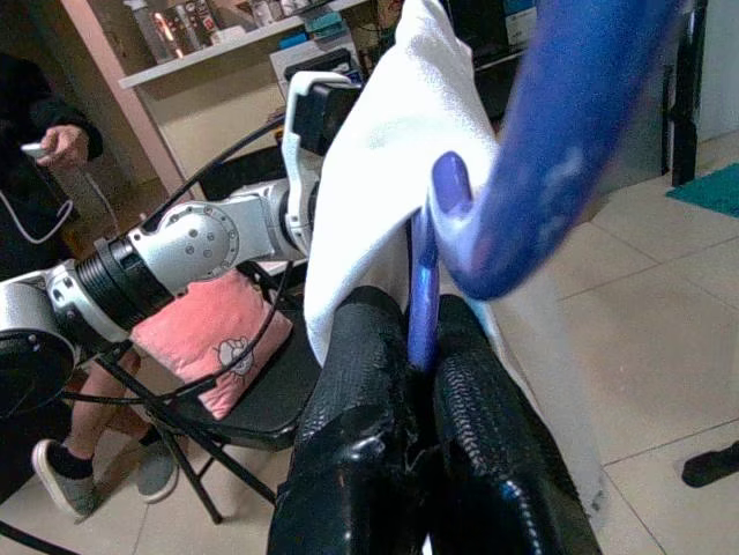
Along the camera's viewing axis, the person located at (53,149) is 0.916 m out.
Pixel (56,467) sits 1.327 m from the camera.
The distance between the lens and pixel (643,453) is 0.899 m.
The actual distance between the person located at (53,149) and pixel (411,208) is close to 1.066 m.
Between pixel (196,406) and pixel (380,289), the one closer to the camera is pixel (380,289).
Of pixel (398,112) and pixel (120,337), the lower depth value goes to pixel (398,112).
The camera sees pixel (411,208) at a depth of 0.095 m.
